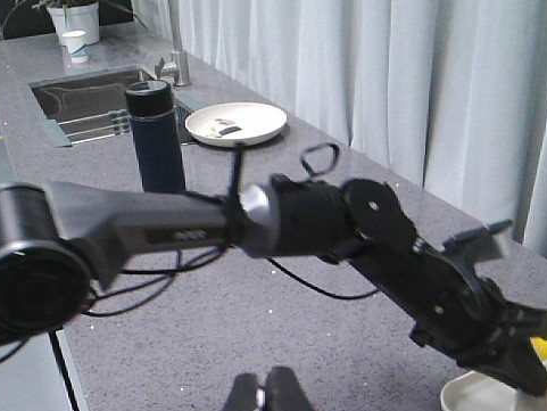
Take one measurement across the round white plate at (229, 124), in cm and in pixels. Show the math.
Actual span ≈ 21.5 cm
Opposite edges: (185, 125), (283, 125)
Span in the image = 283 - 185 = 98 px
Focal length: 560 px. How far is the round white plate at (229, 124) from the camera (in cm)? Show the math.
Depth = focal length · actual span / span in the image = 560 · 21.5 / 98 = 122.9 cm
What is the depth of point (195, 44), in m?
1.86
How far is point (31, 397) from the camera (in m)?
1.64
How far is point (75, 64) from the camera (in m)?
1.85
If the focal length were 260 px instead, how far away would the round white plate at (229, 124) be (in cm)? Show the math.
Depth = focal length · actual span / span in the image = 260 · 21.5 / 98 = 57.0 cm
